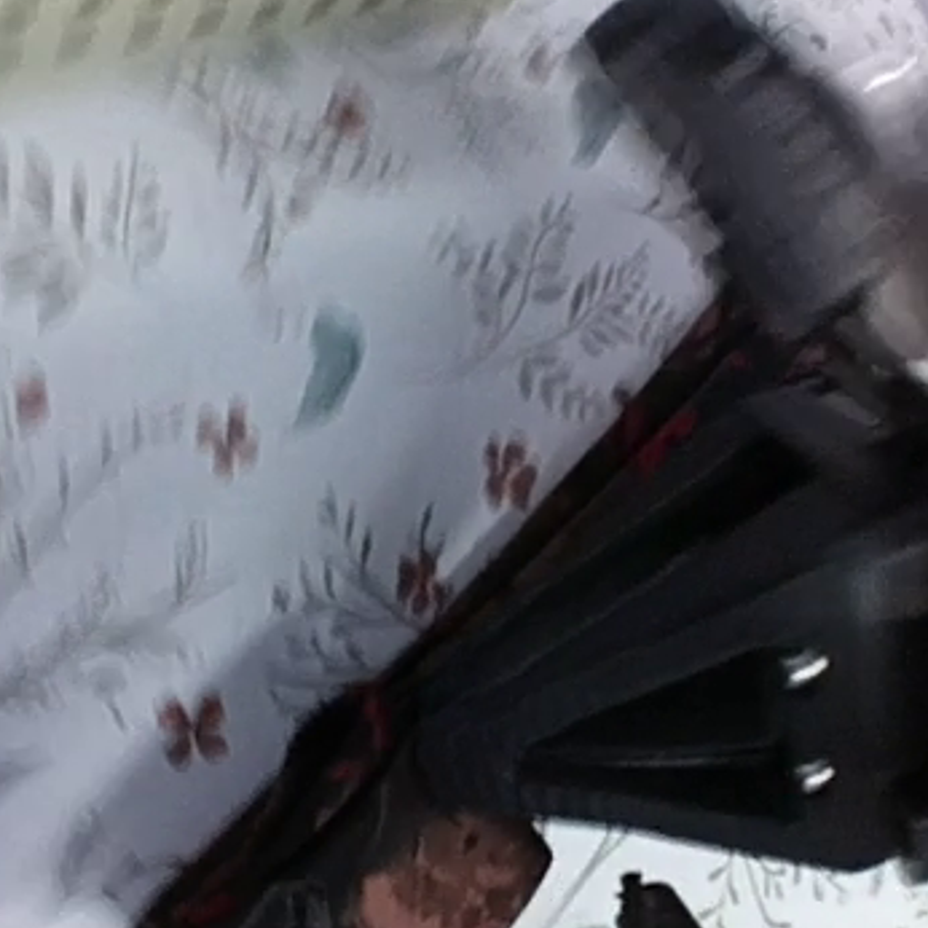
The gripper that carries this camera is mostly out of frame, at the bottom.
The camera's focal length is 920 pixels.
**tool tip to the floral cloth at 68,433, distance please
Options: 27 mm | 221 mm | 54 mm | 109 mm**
109 mm

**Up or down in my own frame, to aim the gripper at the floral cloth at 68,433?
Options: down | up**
up

